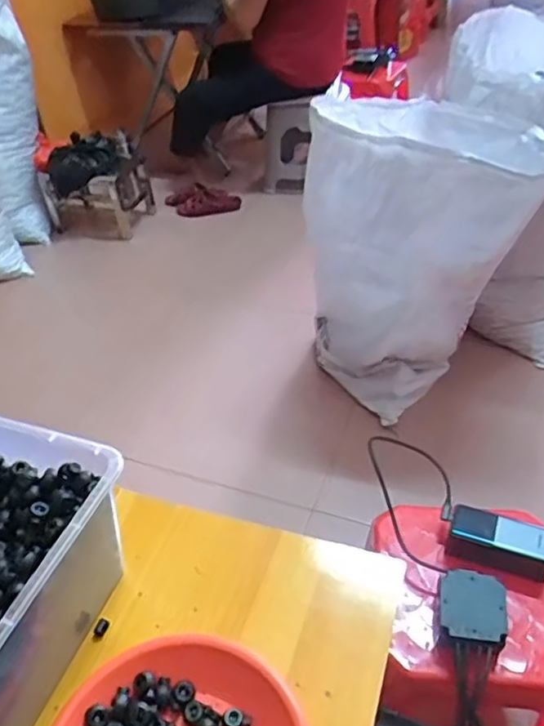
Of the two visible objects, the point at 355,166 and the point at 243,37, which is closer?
the point at 355,166

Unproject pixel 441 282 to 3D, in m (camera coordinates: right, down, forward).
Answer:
(0.326, -0.155, 1.190)

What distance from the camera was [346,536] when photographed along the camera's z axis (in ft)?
3.687

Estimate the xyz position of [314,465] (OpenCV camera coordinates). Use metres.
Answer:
(0.084, 0.202, 1.209)

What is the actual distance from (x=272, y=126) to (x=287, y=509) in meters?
1.187

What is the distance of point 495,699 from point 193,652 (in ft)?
1.360

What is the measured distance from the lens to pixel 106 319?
187.3cm

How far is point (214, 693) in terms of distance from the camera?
19.02 inches

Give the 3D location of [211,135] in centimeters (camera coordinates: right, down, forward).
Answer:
(-18.4, -68.8, 189.7)

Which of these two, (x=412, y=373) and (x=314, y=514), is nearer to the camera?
(x=314, y=514)

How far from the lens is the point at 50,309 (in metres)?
1.782

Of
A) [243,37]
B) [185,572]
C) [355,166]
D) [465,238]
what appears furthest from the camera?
[243,37]

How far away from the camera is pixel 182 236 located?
188.3cm

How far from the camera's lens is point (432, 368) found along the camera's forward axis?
1.320m

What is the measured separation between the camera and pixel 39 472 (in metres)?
0.543

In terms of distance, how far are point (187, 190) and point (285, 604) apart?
148.5cm

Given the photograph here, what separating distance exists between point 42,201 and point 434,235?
1183 mm

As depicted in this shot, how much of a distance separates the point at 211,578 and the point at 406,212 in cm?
72.0

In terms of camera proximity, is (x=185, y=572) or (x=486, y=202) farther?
(x=486, y=202)

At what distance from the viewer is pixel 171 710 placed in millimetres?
473

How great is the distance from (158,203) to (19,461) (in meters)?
1.462

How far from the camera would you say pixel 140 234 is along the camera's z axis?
73.31 inches

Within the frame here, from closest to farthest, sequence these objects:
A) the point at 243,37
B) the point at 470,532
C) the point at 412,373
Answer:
the point at 470,532
the point at 412,373
the point at 243,37
